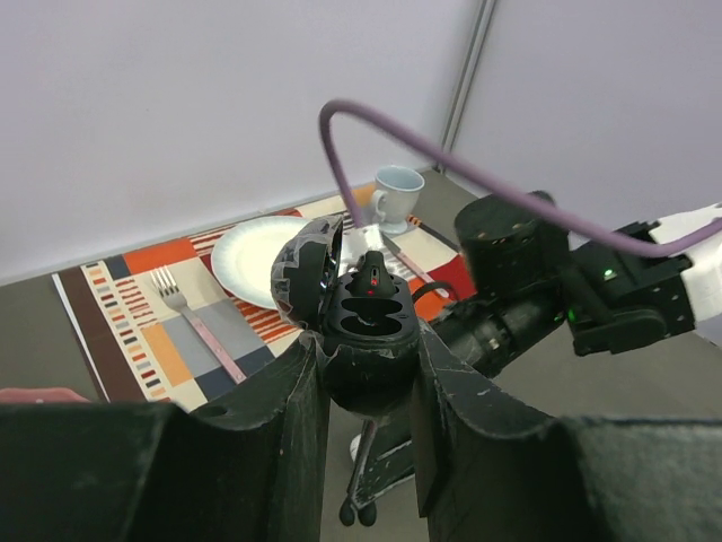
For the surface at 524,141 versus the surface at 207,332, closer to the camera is the surface at 207,332.
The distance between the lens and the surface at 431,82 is 902 mm.
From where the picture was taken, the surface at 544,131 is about 861 mm away.
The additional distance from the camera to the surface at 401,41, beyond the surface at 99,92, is 259 mm.
